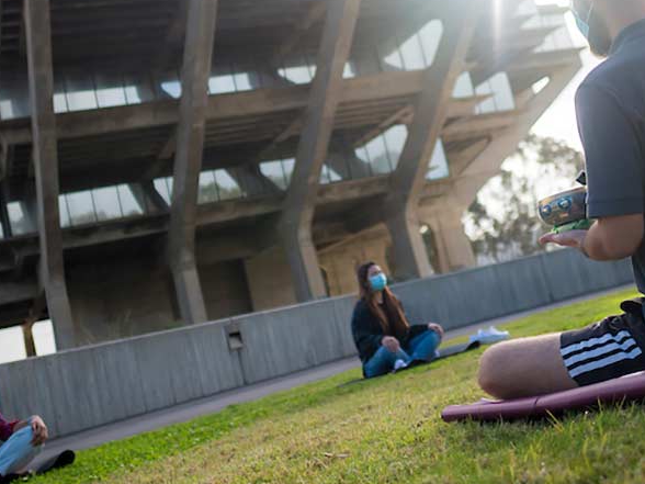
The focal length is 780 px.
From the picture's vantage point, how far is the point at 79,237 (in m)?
29.7

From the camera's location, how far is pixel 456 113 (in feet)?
110

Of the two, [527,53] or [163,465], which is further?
[527,53]

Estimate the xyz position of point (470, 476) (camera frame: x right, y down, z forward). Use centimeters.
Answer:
(53, 83, 286)

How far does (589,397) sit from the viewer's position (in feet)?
11.1

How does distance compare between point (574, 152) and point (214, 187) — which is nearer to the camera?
point (214, 187)

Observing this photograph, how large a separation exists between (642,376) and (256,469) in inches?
88.6

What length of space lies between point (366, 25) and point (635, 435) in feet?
105

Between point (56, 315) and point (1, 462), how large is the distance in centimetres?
2228

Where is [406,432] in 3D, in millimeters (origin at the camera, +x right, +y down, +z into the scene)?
(460, 1032, 4377)

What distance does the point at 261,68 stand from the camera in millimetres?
29996

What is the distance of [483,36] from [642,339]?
1205 inches

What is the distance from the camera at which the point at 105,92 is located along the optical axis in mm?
27027

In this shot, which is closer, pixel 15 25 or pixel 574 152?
pixel 15 25

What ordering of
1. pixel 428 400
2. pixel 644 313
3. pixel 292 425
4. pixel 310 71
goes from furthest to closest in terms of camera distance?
pixel 310 71, pixel 292 425, pixel 428 400, pixel 644 313

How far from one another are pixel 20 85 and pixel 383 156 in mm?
15193

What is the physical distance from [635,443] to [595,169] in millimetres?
1112

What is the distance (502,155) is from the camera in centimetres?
3909

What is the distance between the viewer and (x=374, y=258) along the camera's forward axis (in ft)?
144

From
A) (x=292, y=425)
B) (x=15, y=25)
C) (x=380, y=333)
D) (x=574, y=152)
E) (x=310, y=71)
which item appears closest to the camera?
(x=292, y=425)

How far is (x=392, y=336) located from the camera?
35.2ft

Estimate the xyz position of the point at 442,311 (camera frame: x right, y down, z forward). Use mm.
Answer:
(3386, 1893, 22233)

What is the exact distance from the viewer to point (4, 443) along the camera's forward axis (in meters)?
8.00
